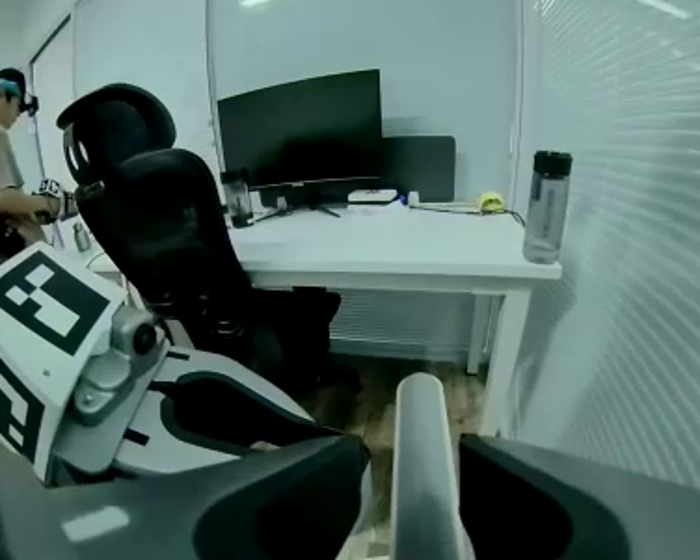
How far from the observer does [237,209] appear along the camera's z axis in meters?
0.962

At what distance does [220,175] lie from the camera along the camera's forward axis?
35.94 inches

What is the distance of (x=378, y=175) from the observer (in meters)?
0.933

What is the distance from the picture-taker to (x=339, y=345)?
1487 mm

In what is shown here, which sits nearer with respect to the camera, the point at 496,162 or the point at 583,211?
the point at 583,211

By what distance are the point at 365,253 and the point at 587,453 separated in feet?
1.913

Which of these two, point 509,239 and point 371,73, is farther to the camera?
point 371,73

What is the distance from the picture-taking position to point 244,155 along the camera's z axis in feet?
3.374

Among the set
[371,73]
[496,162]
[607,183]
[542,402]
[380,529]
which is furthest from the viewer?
[496,162]

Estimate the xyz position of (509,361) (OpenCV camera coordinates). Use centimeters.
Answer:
(36.4, 19.1, 56.6)

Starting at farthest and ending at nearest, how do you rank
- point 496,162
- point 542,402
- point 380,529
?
point 496,162, point 380,529, point 542,402

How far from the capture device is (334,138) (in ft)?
3.022

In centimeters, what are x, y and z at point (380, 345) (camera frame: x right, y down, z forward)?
(15.1, 33.3, 140.8)

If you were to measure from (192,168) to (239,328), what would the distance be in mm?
441

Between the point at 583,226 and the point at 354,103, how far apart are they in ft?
2.545

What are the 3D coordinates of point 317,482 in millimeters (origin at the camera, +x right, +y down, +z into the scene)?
(-11, 57, 70)

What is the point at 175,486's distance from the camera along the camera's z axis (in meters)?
0.052

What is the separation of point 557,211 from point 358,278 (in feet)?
1.318

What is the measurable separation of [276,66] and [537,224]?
1154 mm

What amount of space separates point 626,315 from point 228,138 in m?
1.285

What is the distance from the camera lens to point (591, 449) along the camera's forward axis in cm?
32.8

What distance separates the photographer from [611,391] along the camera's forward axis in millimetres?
306

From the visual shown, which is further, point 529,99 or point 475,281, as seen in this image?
point 529,99
